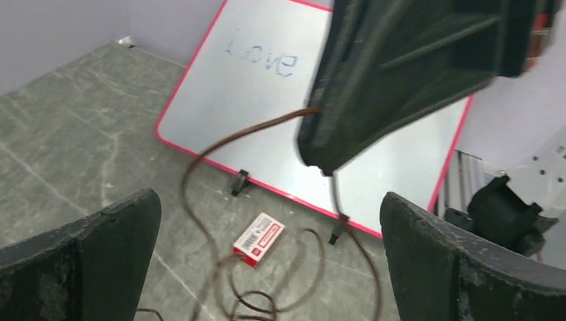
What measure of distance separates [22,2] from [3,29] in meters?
0.05

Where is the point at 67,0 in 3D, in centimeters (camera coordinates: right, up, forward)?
(-37.3, 27.6, 64.5)

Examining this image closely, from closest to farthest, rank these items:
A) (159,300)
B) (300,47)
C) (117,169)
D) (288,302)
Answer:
1. (159,300)
2. (288,302)
3. (117,169)
4. (300,47)

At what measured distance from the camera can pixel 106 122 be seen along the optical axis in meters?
0.60

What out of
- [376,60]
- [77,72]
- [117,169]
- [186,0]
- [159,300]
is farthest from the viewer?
[186,0]

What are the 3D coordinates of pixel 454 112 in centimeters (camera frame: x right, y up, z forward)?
(23.6, 6.6, 51.4)

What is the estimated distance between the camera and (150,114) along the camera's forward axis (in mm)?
639

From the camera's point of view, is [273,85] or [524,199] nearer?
[524,199]

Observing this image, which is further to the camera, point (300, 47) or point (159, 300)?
point (300, 47)

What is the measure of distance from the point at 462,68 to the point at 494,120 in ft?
2.15

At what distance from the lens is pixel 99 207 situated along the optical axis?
480 millimetres

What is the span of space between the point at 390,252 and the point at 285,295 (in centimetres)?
33.6

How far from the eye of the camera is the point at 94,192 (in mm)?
495

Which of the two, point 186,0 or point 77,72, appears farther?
point 186,0

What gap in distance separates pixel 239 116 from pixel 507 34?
1.515 feet

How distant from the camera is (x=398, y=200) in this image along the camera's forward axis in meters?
0.13

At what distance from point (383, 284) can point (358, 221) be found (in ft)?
0.28

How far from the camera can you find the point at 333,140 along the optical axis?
11.2 cm

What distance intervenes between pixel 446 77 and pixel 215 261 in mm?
383

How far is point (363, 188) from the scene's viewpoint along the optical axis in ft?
1.67

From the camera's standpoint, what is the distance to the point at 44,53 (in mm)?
641

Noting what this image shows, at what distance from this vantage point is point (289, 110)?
558 millimetres

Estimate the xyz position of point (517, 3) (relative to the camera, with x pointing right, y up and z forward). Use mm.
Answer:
(79, 52, 124)
